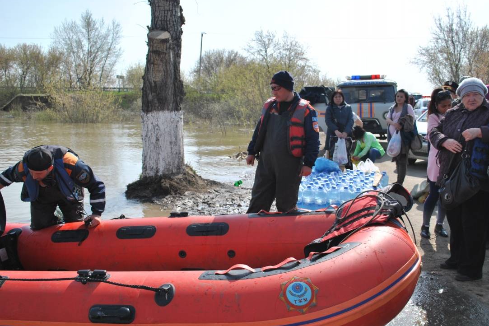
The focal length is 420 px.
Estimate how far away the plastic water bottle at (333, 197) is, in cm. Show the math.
Edges: (333, 186), (333, 204)
True size: about 22.3 cm
Size in the image = 204 - 186 = 18 px
Depth = focal length * true size / size in the image = 420 * 22.3 / 18 = 520.3 cm
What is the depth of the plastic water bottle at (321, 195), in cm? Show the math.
Edges: (321, 185), (321, 208)
True size: about 27.7 cm
Size in the image = 208 - 185 = 23 px
Depth = focal length * true size / size in the image = 420 * 27.7 / 23 = 505.8 cm
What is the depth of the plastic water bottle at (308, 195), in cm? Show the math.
Edges: (308, 184), (308, 204)
True size: about 24.6 cm
Size in the image = 204 - 184 = 20 px
Depth = focal length * true size / size in the image = 420 * 24.6 / 20 = 516.6 cm
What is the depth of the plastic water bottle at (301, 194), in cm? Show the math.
Edges: (303, 185), (298, 203)
True size: about 23.0 cm
Size in the image = sqrt((303 - 298)^2 + (203 - 185)^2) = 19 px
Depth = focal length * true size / size in the image = 420 * 23.0 / 19 = 508.4 cm
